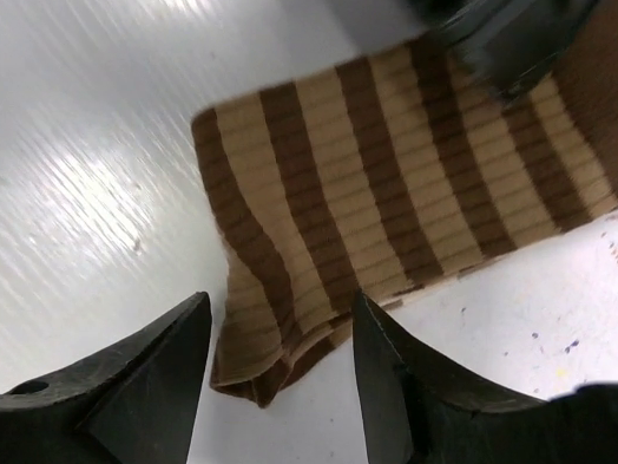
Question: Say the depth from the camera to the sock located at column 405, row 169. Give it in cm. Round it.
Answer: 15 cm.

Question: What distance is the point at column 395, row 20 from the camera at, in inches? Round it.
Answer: 7 in.

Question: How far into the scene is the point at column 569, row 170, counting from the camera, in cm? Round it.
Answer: 15 cm.

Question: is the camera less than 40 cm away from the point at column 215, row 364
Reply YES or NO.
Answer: YES.

